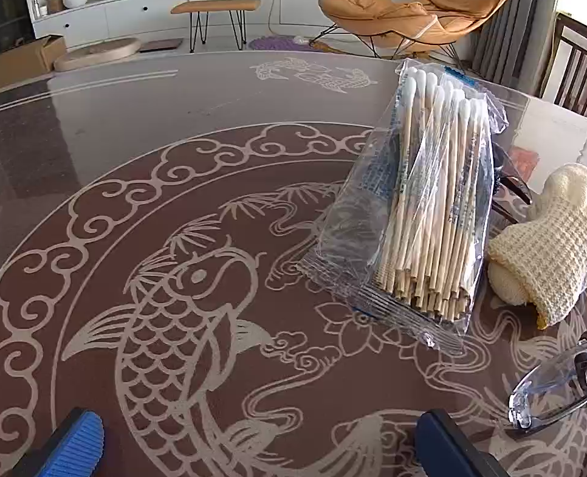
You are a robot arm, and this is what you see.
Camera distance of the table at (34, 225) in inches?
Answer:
The depth of the table at (34, 225) is 6.6 inches.
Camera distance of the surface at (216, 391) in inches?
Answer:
The depth of the surface at (216, 391) is 4.5 inches.
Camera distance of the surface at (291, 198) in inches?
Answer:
The depth of the surface at (291, 198) is 7.5 inches.
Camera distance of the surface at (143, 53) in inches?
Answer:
The depth of the surface at (143, 53) is 80.1 inches.
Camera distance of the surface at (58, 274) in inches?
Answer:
The depth of the surface at (58, 274) is 5.7 inches.
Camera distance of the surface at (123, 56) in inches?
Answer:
The depth of the surface at (123, 56) is 78.6 inches.
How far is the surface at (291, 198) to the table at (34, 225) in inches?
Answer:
The direct distance between the surface at (291, 198) and the table at (34, 225) works out to 5.4 inches.
